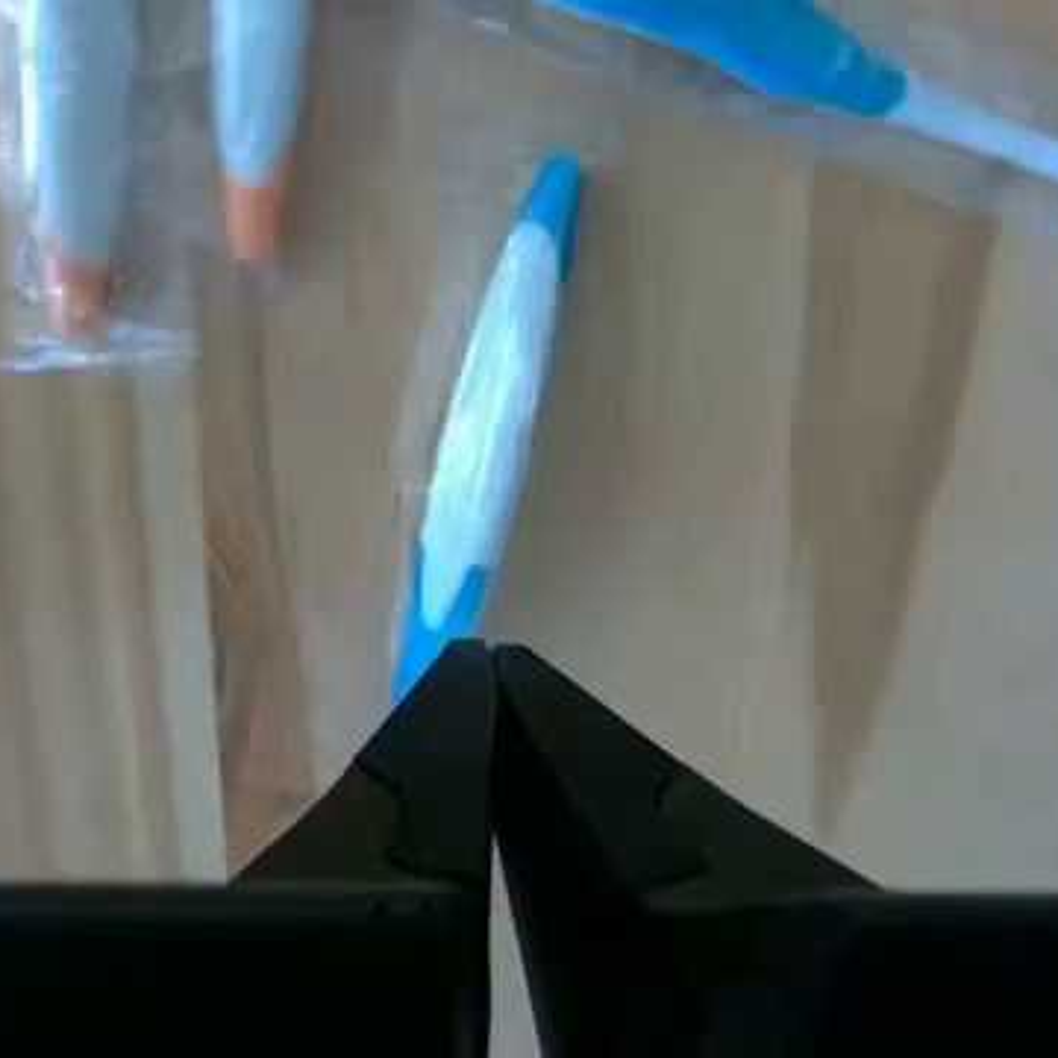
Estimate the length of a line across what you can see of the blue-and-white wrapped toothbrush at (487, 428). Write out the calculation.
True span ≈ 1.3 cm
Endpoints: (448, 419), (531, 439)
Span in pixels = √((531 - 448)² + (439 - 419)²) = 85 px
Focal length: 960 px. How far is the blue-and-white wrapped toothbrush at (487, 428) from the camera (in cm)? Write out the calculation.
Depth = focal length × true span / span in pixels = 960 × 1.3 / 85 = 14.7 cm
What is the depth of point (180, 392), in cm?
14.6
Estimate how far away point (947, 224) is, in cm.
14.9
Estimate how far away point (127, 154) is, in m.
0.137
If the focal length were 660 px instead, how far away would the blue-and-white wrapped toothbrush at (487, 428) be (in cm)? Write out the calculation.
Depth = focal length × true span / span in pixels = 660 × 1.3 / 85 = 10.1 cm
